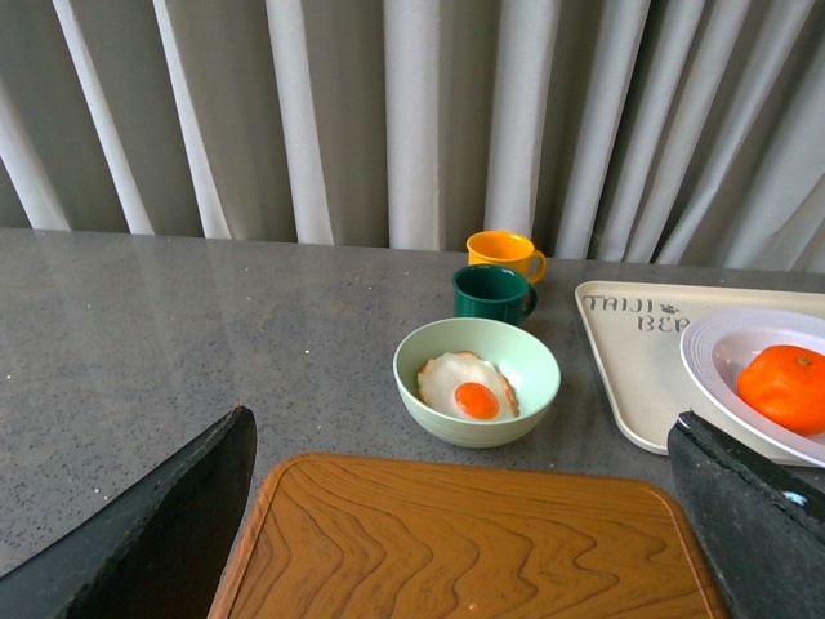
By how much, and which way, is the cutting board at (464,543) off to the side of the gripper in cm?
2.5 cm to the right.
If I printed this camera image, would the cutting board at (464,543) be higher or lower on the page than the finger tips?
Lower.
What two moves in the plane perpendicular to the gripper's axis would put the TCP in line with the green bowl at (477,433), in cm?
3.8 cm to the right; 18.1 cm down.
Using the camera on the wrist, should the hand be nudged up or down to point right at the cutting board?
Down.
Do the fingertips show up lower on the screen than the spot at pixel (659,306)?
Yes.
